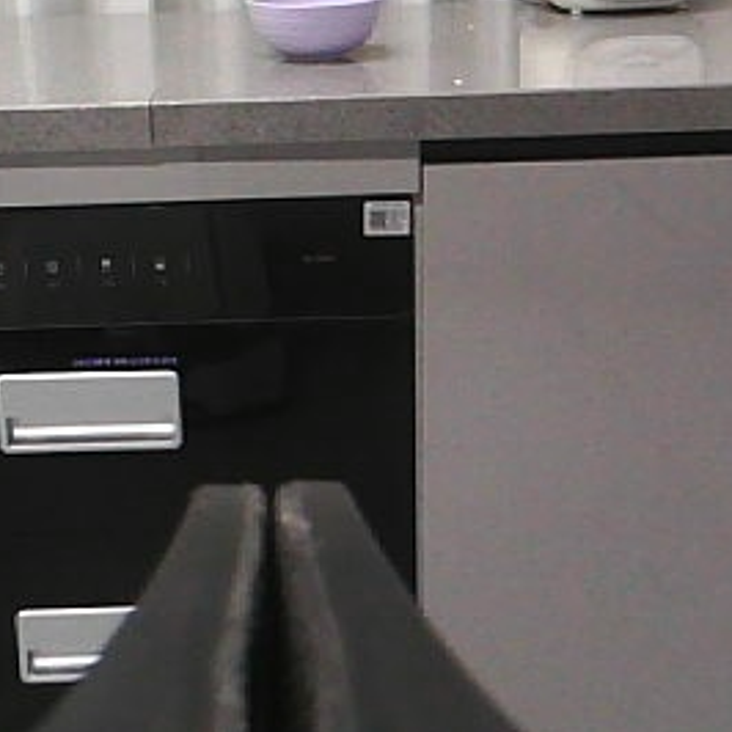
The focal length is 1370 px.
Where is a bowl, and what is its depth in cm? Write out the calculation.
Pixel: (304, 23)
Opposite edges: (251, 24), (372, 24)
Apparent size = 372 - 251 = 121 px
True size ≈ 11.5 cm
Depth = focal length * true size / apparent size = 1370 * 11.5 / 121 = 130.2 cm
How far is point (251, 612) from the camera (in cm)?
9.5
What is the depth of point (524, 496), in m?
1.255
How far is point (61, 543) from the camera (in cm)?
127.4
